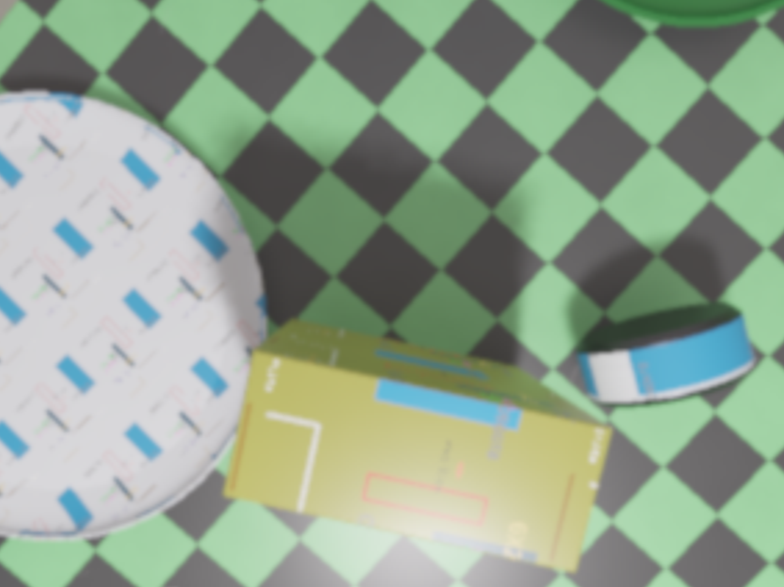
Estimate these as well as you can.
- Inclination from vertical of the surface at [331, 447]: 90 degrees
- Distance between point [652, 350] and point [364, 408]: 17.2 cm
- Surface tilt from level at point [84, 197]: 0 degrees
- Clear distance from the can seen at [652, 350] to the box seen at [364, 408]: 2.6 cm
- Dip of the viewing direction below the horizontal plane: 87 degrees
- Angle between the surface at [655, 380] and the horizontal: 26 degrees
